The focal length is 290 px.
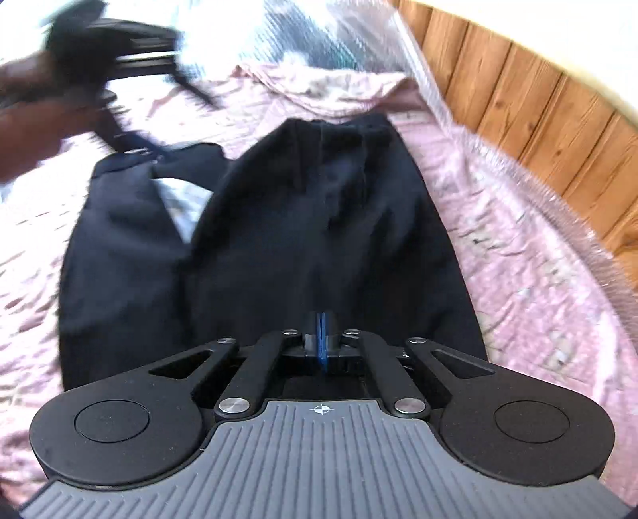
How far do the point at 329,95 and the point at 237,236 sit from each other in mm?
339

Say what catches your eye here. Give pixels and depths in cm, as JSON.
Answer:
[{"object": "dark navy garment", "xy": [311, 224], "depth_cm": 27.6}, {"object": "pink bedspread", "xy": [518, 256], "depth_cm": 31.1}]

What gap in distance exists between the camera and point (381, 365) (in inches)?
2.96

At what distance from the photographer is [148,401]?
53 millimetres

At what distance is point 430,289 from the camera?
24.9cm

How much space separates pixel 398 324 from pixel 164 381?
7.64 inches

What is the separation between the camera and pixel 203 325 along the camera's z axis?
218mm

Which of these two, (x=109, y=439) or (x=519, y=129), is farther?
(x=519, y=129)

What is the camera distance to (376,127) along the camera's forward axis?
1.228 ft

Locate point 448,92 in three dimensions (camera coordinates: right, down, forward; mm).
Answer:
(230, -302, 463)

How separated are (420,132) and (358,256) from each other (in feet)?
1.021

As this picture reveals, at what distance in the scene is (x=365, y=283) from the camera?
0.800 feet

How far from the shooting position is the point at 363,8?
17.80 inches

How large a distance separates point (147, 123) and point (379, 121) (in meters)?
0.378

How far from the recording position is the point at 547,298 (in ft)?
0.911

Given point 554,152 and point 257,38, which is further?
point 257,38

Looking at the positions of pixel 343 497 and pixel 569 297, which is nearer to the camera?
pixel 343 497

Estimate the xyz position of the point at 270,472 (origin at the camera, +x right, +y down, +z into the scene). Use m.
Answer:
(-0.009, 0.037, 0.040)
